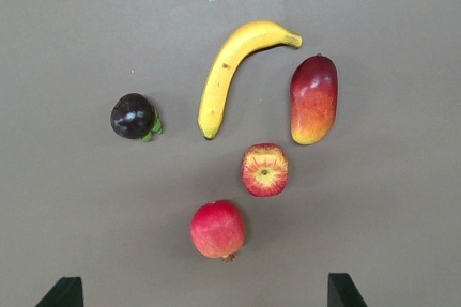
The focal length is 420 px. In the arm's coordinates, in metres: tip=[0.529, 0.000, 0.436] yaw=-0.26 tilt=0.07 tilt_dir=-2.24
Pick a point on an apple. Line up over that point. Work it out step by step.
Apple: at (263, 169)
Spot straight below the gripper: (235, 123)
Offset right in the picture ~ 0.037 m
Offset up in the picture ~ -0.053 m
Picture right, in the arm's axes = (cos(yaw), sin(yaw)) = (cos(-0.26), sin(-0.26)) = (0.966, -0.257)
Picture up, in the arm's axes = (-sin(yaw), cos(yaw)) = (0.257, 0.966)
Move = offset right * picture right + offset up * picture up = 0.037 * (0.966, -0.257) + (-0.053) * (0.257, 0.966) = (0.022, -0.061) m
New position = tip + move = (0.529, 0.000) + (0.022, -0.061) = (0.551, -0.061) m
Distance to move = sqrt(0.022**2 + (-0.061)**2) = 0.065 m
Lined up already (within 0.02 m)? 0.065 >= 0.02, so no
